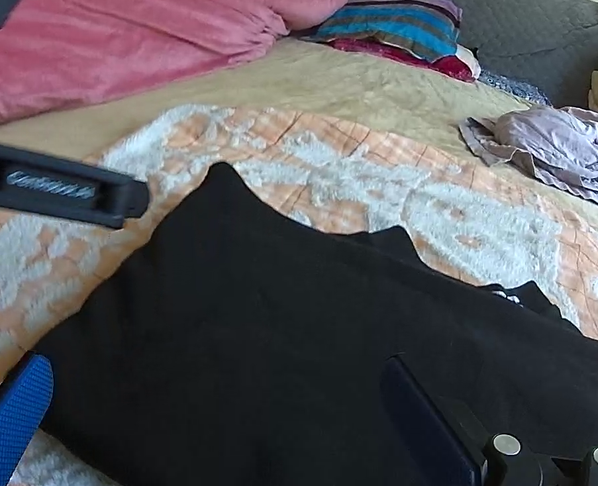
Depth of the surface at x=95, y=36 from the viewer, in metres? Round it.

Looks like 0.55 metres.

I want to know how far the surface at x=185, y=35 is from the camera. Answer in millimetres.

728 millimetres from the camera.

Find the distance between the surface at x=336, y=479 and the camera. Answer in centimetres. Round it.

14 centimetres or so.

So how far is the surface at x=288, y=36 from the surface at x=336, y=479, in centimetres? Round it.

They're about 172 centimetres apart.

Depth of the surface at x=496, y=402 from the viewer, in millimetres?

Its depth is about 187 millimetres.

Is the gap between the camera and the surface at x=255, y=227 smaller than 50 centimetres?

yes

